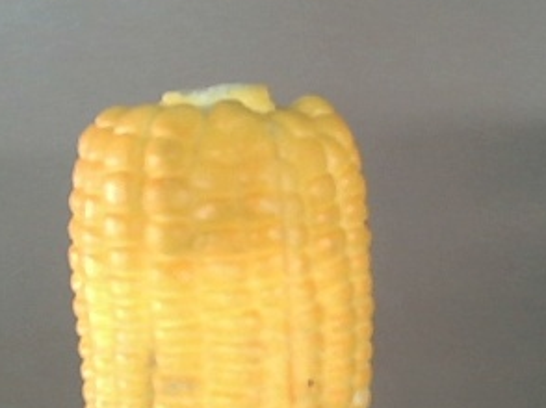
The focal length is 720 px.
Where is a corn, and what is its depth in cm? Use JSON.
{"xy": [221, 277], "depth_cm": 10.4}
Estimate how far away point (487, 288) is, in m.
0.333
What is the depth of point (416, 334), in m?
0.340
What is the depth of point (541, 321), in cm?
33.7
